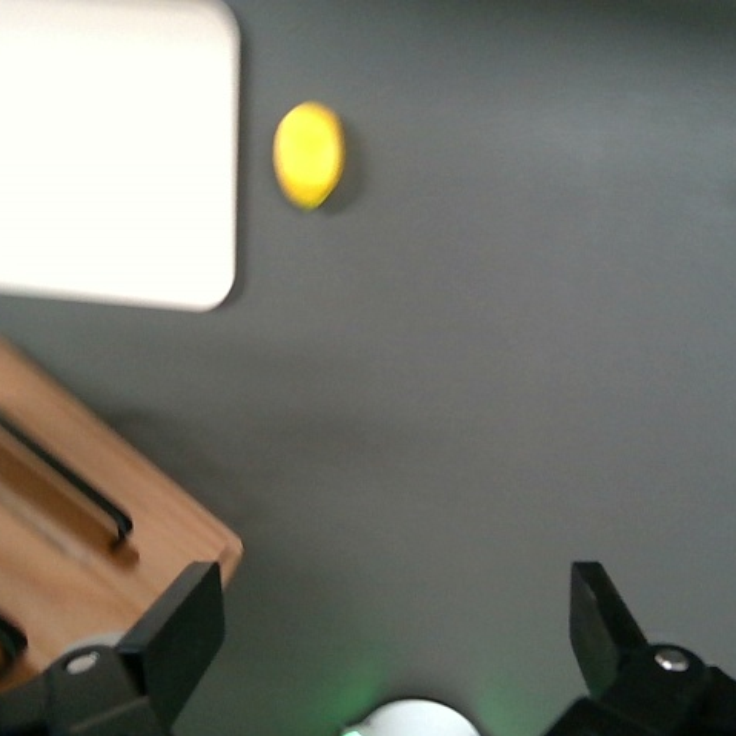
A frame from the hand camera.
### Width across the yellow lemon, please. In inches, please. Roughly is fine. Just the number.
2

